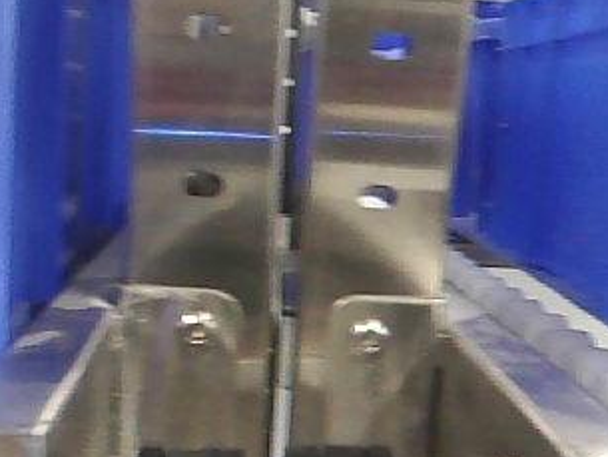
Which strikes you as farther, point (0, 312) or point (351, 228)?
point (351, 228)

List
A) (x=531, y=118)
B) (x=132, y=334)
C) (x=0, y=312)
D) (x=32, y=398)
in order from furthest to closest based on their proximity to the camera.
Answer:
(x=531, y=118), (x=132, y=334), (x=0, y=312), (x=32, y=398)

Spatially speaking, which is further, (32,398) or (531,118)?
(531,118)

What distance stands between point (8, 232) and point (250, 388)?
100 mm

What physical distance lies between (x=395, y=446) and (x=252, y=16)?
14.9 centimetres

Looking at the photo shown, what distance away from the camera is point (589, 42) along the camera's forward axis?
18.24 inches

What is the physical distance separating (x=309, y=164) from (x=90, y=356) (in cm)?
9.6

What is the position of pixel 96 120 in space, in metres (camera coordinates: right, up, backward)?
(-0.102, 0.053, -0.478)

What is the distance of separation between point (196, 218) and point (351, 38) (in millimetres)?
74

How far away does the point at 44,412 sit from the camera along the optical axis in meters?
0.214

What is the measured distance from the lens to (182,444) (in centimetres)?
32.4

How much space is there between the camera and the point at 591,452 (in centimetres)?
22.1

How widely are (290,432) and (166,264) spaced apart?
0.071m

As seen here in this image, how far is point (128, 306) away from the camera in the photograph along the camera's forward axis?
307 mm

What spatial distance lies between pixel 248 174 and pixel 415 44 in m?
0.065

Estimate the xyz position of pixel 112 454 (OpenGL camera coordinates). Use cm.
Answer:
(-5.5, -6.5, -28.1)

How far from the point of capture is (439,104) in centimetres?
31.2

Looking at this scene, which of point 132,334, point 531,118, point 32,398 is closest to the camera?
point 32,398

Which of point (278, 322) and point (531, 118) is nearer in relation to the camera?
point (278, 322)

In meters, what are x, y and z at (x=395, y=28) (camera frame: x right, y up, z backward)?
(0.028, 0.061, -0.300)

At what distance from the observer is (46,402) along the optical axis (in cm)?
22.1

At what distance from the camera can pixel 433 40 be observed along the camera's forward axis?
30.3cm

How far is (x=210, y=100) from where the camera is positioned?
0.297 m
